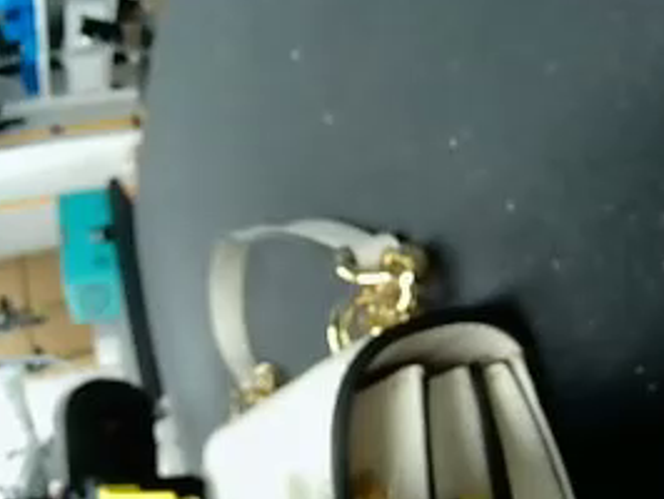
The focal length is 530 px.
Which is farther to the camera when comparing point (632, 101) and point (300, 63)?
point (300, 63)

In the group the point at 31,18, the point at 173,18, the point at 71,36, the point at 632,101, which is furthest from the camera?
the point at 71,36

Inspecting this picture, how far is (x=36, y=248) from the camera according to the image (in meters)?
3.18

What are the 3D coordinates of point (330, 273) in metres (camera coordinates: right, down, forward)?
(0.000, 0.009, 0.198)

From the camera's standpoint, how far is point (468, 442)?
0.356 ft

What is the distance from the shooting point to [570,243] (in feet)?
0.32

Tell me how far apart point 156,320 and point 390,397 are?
0.67m

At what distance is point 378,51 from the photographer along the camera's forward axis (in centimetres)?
15.2

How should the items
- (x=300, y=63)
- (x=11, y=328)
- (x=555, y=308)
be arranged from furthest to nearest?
(x=11, y=328) → (x=300, y=63) → (x=555, y=308)

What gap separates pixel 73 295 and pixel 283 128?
142.3 centimetres

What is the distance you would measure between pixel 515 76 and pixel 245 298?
22.7 centimetres

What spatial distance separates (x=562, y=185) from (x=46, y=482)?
367 millimetres

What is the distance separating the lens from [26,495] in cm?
29.9

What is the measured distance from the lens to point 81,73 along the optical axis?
123.67 inches

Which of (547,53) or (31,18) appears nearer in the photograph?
(547,53)

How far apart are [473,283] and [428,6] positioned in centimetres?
7.4

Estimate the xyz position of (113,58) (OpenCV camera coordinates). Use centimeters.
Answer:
(-144.6, -131.3, 319.4)

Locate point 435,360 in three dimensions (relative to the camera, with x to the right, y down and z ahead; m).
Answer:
(0.023, 0.025, 0.115)

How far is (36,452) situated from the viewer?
0.34 m

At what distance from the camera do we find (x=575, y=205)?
0.317 feet

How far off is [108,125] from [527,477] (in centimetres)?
369.7

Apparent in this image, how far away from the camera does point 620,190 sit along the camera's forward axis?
0.285 ft

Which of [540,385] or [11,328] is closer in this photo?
[540,385]
